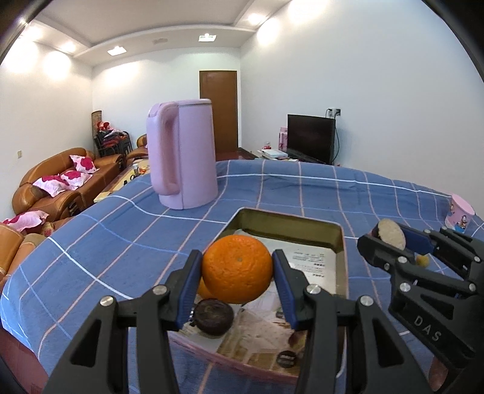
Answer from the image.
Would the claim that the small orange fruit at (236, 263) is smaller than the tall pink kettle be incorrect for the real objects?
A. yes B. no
B
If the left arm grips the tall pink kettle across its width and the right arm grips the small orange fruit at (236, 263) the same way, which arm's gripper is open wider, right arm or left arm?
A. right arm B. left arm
B
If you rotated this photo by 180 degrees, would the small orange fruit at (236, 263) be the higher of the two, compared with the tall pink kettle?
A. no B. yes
B
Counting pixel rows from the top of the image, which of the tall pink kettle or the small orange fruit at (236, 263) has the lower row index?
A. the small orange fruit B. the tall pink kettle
B
